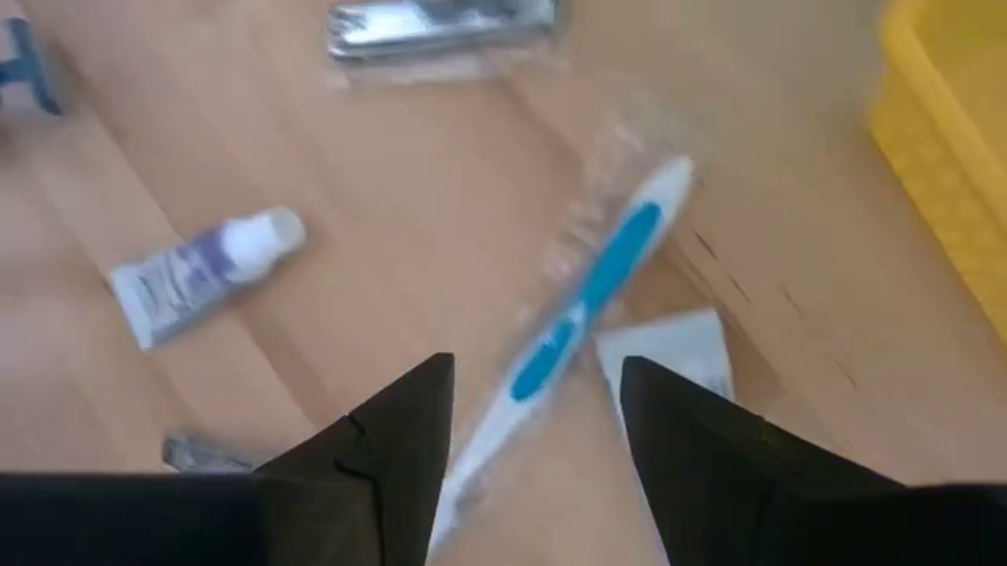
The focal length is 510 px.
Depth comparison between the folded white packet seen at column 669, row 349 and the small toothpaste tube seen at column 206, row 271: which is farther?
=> That would be the small toothpaste tube.
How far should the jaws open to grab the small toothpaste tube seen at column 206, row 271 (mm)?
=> It's about 27 millimetres across.
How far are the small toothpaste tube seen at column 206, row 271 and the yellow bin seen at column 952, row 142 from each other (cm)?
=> About 21.7 centimetres apart.
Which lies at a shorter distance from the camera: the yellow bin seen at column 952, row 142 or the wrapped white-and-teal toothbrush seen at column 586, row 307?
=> The yellow bin is closer.
